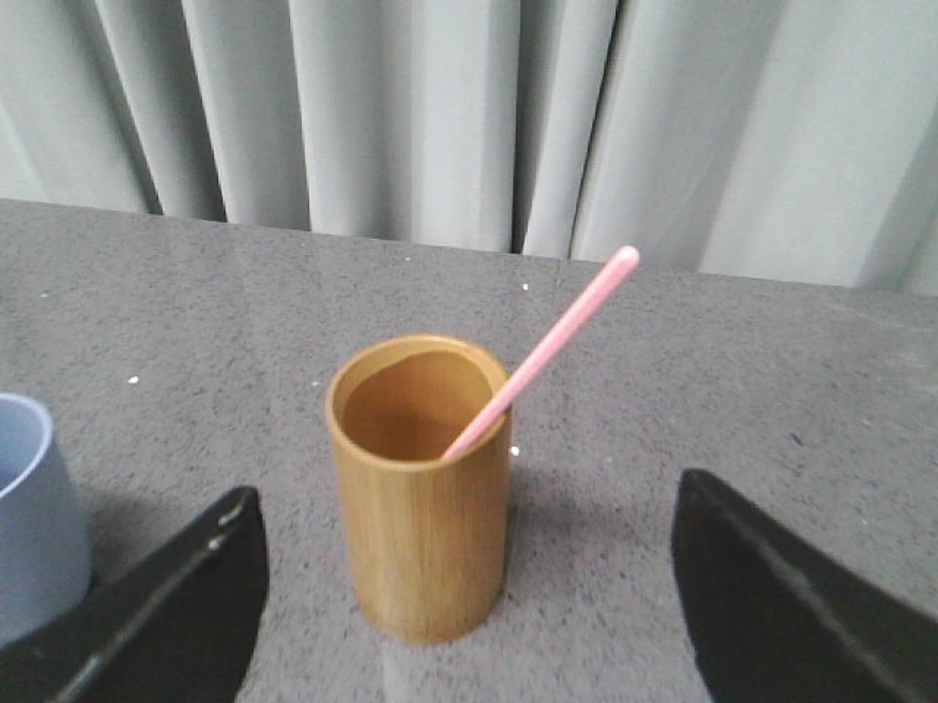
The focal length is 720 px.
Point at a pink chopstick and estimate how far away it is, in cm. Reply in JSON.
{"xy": [623, 262], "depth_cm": 24.1}
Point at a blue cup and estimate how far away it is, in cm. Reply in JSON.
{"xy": [44, 538], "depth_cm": 32.0}
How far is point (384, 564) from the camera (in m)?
0.315
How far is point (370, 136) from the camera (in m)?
0.631
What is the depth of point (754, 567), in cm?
8.8
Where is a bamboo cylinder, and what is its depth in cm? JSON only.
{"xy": [425, 516], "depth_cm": 28.9}
